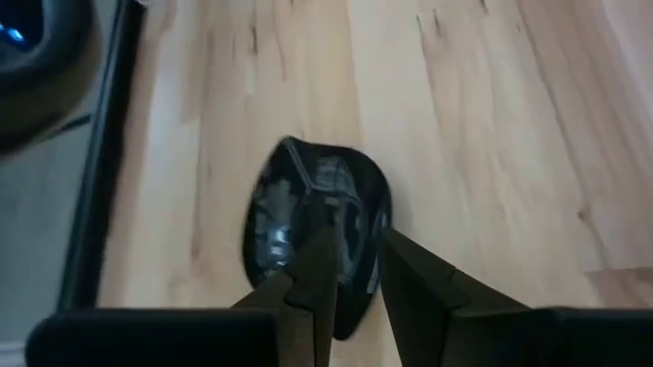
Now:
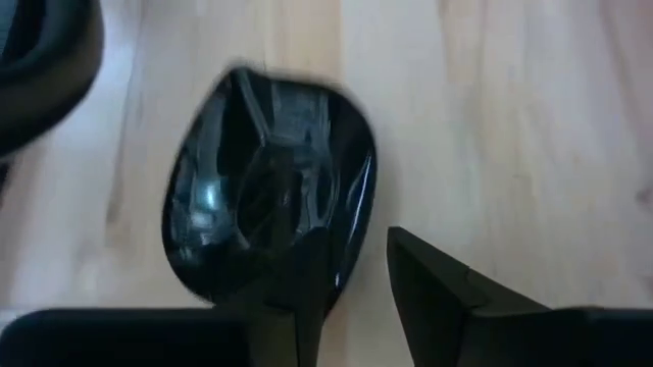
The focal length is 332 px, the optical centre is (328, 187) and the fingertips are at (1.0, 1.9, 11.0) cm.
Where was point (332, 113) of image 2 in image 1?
[356, 167]
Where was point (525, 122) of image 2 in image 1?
[498, 165]
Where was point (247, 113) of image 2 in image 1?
[295, 169]
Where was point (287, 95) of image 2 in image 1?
[322, 155]
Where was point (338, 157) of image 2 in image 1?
[366, 202]
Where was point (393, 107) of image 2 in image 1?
[402, 160]
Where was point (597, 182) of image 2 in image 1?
[551, 207]
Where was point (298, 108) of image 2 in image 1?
[331, 164]
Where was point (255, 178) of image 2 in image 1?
[304, 217]
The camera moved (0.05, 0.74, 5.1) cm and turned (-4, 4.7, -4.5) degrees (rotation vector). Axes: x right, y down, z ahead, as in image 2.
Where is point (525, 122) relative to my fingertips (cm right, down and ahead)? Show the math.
In image 1: (498, 165)
Lens distortion: small
Corrected for the turn = (498, 165) rotated by (4, -4.7, 4.5) degrees = (468, 155)
Disparity in x = 468 - 525 = -57 px
Pixels from centre = 468 - 328 = 140 px
Depth = (focal length × move right - pixels from centre × move ahead) / disparity = (332 × 0.05 - 140 × 5.1) / (-57) = (16.6 - 714) / (-57) = -697.4 / (-57) = 12.2 cm
Right of the camera = (x - centre x) × depth / focal length = (525 - 328) × 12.2 / 332 = 7.2 cm
Down from the camera = (y - centre y) × depth / focal length = (122 - 187) × 12.2 / 332 = -2.4 cm
From the fingertips = (right, down, depth) - fingertips = (7.2, -2.4, 12.2) - (1.0, 1.9, 11.0) = (6.2, -4.3, 1.2) cm
If I closed now, would that point be between the fingertips? no
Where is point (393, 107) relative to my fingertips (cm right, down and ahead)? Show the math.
In image 1: (402, 160)
Lens distortion: small
Corrected for the turn = (402, 160) rotated by (4, -4.7, 4.5) degrees = (377, 142)
Disparity in y = 142 - 107 = 35 px
Pixels from centre = 142 - 187 = -45 px
Depth = (focal length × move down - pixels from centre × move ahead) / disparity = (332 × 0.74 - (-45) × 5.1) / 35 = (245.68 - (-229.5)) / 35 = 475.18 / 35 = 13.6 cm
Right of the camera = (x - centre x) × depth / focal length = (393 - 328) × 13.6 / 332 = 2.7 cm
Down from the camera = (y - centre y) × depth / focal length = (107 - 187) × 13.6 / 332 = -3.3 cm
From the fingertips = (right, down, depth) - fingertips = (2.7, -3.3, 13.6) - (1.0, 1.9, 11.0) = (1.7, -5.2, 2.6) cm
If I closed now, would that point be between the fingertips? no
